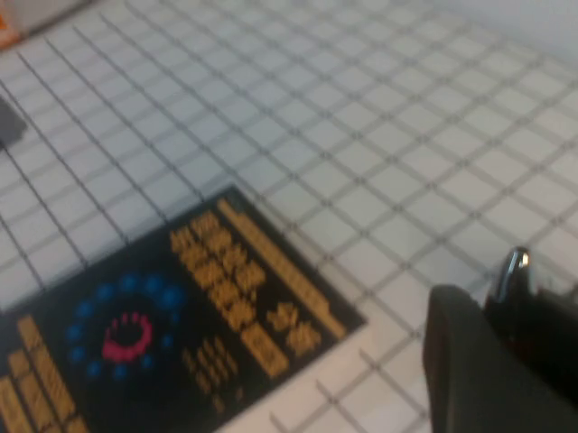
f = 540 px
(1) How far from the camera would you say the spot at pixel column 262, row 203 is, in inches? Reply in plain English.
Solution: From where the picture was taken, the spot at pixel column 262, row 203 is about 19.4 in away.
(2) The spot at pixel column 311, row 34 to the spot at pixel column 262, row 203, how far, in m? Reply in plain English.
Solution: The Euclidean distance from the spot at pixel column 311, row 34 to the spot at pixel column 262, row 203 measures 0.273 m.
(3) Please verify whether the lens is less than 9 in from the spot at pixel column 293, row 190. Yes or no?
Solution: no
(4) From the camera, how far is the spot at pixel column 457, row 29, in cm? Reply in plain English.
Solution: The distance from the camera to the spot at pixel column 457, row 29 is 62.3 cm.
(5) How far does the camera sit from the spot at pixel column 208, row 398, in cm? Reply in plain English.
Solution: The camera sees the spot at pixel column 208, row 398 at a depth of 35.5 cm.
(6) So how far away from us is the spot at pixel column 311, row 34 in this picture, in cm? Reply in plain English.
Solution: The depth of the spot at pixel column 311, row 34 is 66.1 cm.
